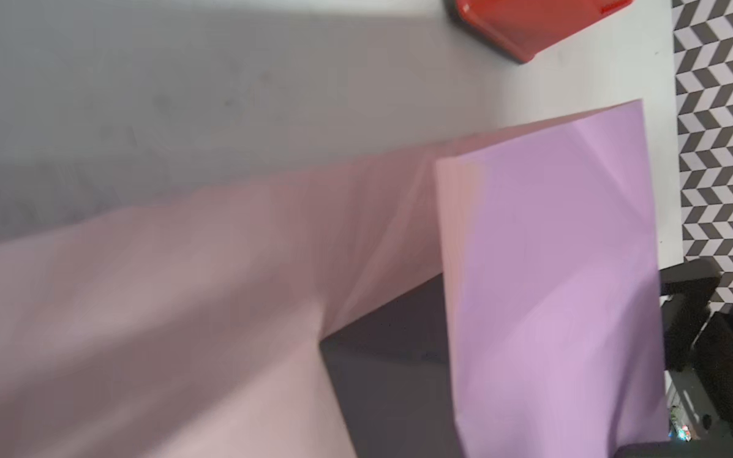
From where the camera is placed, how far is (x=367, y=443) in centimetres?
14.0

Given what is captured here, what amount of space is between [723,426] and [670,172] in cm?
45.9

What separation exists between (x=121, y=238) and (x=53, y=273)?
0.01m

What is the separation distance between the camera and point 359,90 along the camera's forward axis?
15.8 centimetres

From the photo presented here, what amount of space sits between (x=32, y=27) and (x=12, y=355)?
6.1cm

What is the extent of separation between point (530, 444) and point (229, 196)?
0.10 m

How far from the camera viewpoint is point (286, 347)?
13.7 cm

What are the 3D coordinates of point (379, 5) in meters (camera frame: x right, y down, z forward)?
(0.008, -0.078, 0.168)

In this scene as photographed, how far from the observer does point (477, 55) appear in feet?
0.68

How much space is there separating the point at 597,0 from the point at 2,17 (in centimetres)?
18.9

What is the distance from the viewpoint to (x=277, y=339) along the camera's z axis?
0.14m

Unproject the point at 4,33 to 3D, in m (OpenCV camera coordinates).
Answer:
(-0.065, -0.033, 0.105)

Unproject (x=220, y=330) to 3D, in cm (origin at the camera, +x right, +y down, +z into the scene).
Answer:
(-3.8, 2.7, 12.5)

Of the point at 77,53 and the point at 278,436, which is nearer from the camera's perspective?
the point at 77,53

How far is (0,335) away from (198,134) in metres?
0.06

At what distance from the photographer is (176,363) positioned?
0.12 metres

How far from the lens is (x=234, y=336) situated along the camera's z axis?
0.418ft

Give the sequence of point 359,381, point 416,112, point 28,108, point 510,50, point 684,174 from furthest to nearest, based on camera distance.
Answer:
point 684,174 > point 510,50 > point 416,112 > point 359,381 > point 28,108

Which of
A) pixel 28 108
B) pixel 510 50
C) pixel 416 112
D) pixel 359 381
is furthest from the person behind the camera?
pixel 510 50

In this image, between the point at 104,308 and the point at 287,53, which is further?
the point at 287,53

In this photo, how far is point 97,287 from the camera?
10.9 cm

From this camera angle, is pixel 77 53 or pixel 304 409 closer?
pixel 77 53

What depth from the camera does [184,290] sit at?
4.70 inches
